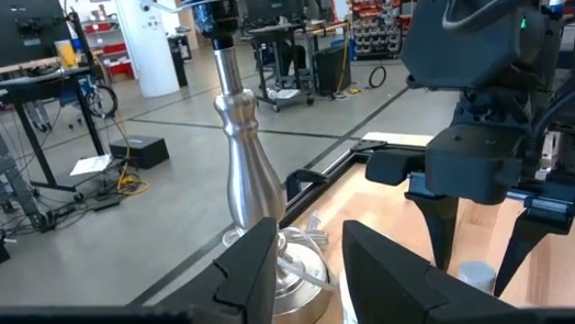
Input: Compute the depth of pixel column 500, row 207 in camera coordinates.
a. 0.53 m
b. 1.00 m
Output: a
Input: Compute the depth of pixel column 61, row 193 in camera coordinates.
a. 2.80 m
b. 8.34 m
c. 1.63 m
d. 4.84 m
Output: a
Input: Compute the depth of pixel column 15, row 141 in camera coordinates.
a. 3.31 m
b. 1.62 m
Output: a
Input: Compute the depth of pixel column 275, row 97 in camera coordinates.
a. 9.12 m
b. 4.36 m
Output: b
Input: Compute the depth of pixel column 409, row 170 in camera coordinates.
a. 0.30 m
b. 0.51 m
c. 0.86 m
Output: a
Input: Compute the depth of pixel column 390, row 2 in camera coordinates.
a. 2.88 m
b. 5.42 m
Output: b
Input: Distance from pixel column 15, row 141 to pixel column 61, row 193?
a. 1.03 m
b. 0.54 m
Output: a
